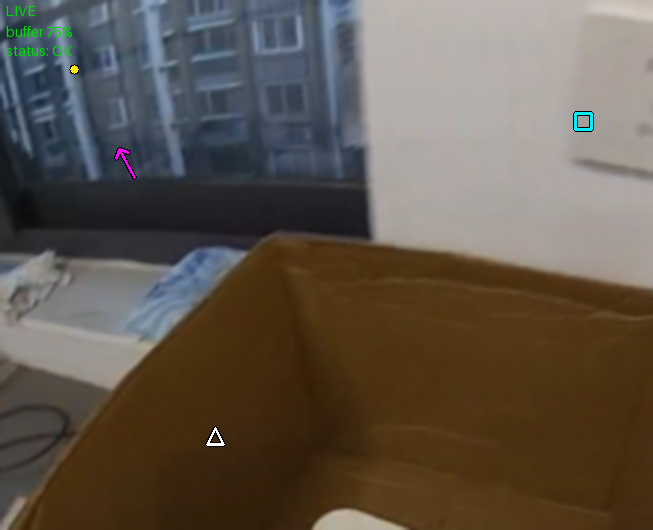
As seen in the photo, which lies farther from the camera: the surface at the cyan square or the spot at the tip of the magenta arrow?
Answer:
spot at the tip of the magenta arrow
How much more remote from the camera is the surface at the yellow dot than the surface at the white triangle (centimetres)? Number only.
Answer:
48.9
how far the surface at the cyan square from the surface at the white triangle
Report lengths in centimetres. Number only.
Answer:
29.4
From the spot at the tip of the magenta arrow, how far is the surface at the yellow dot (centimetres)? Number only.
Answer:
16.6
